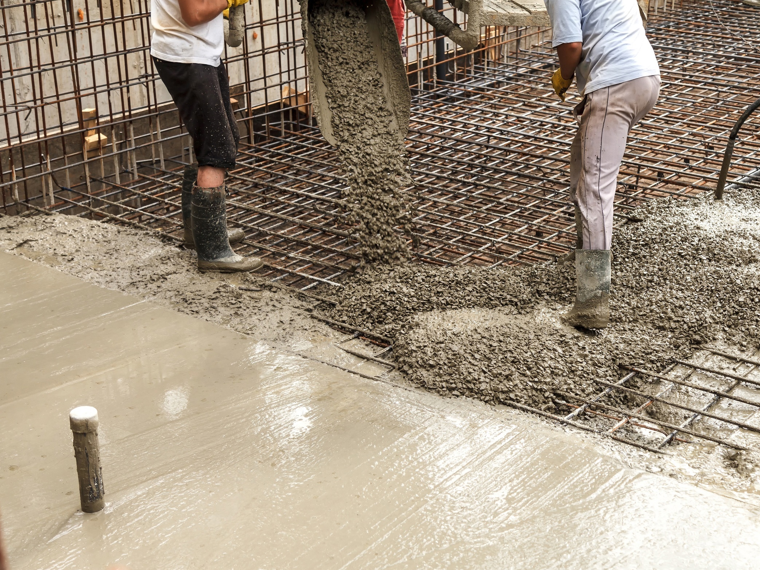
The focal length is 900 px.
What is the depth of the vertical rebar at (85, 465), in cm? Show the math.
Edge pixels: (82, 406), (91, 512)
Real size ≈ 26.1 cm
Size in pixels = √((91 - 82)² + (512 - 406)²) = 106 px
Depth = focal length · real size / size in pixels = 900 · 26.1 / 106 = 221.6 cm
